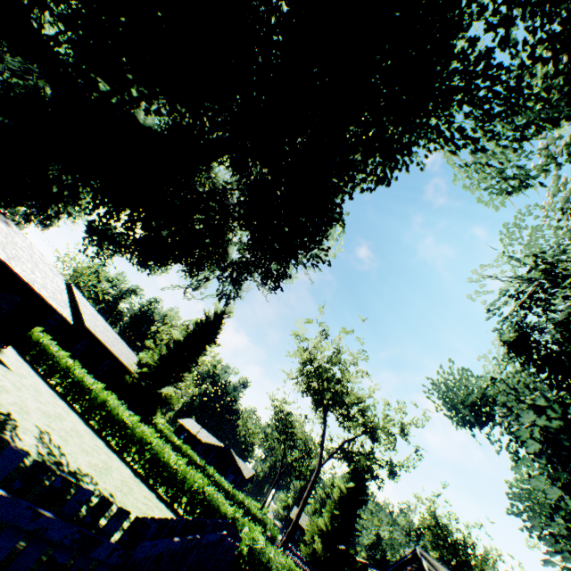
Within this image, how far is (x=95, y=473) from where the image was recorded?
11.4m

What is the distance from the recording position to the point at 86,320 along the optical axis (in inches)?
1144

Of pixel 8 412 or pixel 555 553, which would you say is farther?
pixel 555 553

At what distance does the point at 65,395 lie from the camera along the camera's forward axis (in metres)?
19.6

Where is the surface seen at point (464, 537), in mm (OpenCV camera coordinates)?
(28176, 39699, 44969)

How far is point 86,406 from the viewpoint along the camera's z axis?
1925 centimetres

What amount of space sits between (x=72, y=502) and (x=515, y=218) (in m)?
17.4

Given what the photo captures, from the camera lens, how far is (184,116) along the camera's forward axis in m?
12.1

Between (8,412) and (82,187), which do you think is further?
(82,187)

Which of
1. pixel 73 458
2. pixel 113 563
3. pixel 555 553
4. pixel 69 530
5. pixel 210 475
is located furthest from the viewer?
pixel 210 475

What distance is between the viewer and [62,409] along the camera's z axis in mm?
16469

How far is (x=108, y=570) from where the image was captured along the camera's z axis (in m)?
2.19

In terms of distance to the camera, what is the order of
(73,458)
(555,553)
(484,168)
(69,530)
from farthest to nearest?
1. (555,553)
2. (484,168)
3. (73,458)
4. (69,530)

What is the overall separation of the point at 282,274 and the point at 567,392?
15.6m

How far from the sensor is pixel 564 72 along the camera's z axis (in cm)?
973

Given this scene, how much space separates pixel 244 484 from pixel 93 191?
70.7m

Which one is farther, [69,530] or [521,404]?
[521,404]

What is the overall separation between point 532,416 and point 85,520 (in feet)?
45.5

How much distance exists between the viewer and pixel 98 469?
12.0m

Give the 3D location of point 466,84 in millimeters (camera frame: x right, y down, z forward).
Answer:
(5033, -5604, 7953)

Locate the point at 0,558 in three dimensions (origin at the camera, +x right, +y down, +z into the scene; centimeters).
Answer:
(-175, 167, 175)

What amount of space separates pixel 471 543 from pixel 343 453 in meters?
34.3

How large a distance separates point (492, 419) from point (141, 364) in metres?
36.9
